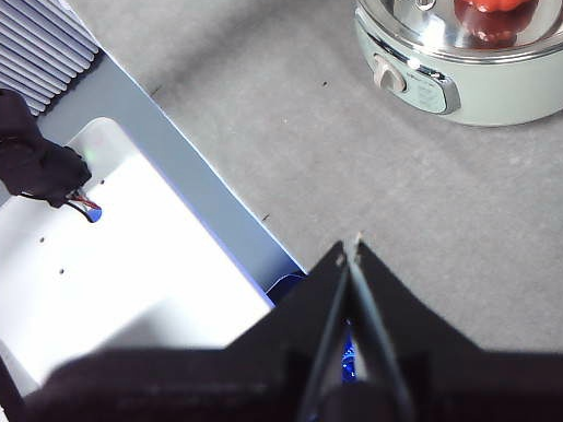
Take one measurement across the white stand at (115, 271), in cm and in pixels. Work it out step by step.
Real size: about 25.0 cm
Edge pixels: (7, 365), (187, 209)
Size in the image = sqrt((187 - 7)^2 + (365 - 209)^2) = 238 px
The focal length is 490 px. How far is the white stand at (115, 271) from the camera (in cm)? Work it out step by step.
Depth = focal length * real size / size in the image = 490 * 25.0 / 238 = 51.5 cm
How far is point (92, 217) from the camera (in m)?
0.547
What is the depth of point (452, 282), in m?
0.439
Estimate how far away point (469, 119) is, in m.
0.441
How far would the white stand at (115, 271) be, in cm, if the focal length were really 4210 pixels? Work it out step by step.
Depth = focal length * real size / size in the image = 4210 * 25.0 / 238 = 442.2 cm
